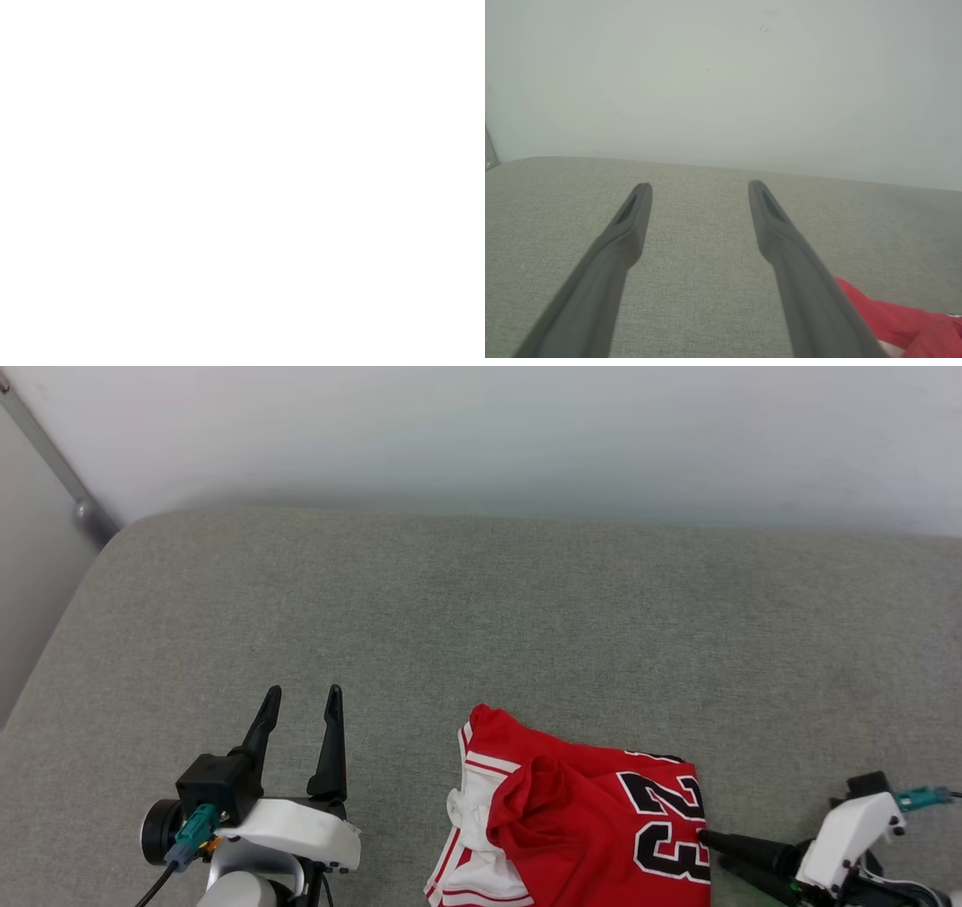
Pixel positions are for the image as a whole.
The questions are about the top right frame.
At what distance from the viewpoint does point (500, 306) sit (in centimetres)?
19.6

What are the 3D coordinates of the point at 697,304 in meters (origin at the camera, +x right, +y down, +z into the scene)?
(-0.024, 0.115, 0.225)

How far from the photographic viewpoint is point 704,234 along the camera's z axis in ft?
0.982

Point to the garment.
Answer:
(916, 323)

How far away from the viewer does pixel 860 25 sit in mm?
502

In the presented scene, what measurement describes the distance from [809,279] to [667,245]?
23.6 cm

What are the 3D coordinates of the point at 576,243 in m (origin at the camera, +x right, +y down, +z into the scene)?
(-0.163, 0.072, 0.263)

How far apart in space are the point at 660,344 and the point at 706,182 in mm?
258

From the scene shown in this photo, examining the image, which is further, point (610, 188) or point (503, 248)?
point (610, 188)

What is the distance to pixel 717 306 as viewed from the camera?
0.227 meters

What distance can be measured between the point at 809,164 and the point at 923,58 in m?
0.343

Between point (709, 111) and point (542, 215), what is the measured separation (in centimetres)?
40.5

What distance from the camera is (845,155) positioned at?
0.659 metres

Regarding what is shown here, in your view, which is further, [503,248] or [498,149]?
[498,149]

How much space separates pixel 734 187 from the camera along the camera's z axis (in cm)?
41.2

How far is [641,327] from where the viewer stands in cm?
20.1

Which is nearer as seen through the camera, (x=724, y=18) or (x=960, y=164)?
(x=724, y=18)

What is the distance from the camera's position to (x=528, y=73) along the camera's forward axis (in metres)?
0.519
